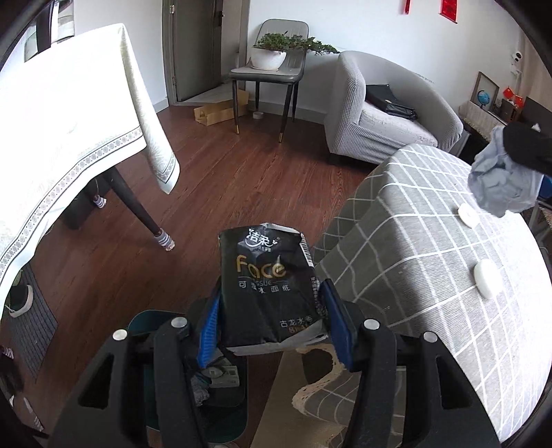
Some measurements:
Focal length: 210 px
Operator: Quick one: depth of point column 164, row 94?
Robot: 1607 millimeters
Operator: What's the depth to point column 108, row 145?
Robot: 282 millimeters
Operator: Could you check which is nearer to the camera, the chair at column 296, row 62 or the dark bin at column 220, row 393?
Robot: the dark bin
